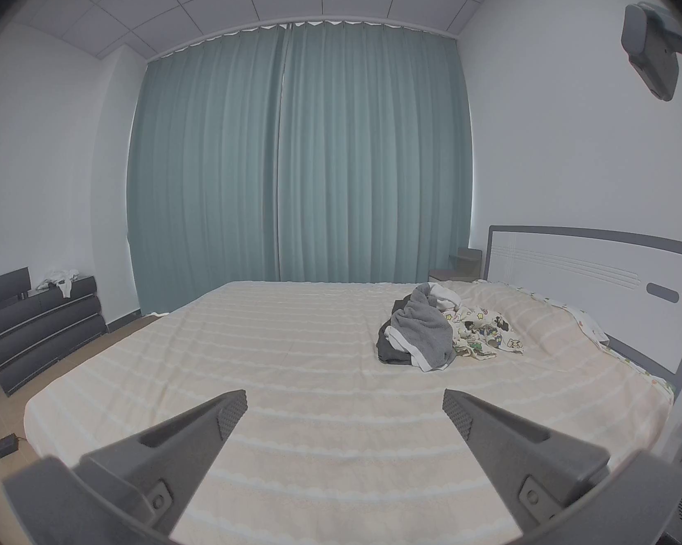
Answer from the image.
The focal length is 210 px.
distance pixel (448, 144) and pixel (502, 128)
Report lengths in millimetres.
About 514 mm.
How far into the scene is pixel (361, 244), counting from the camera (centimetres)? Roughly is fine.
About 174 cm.
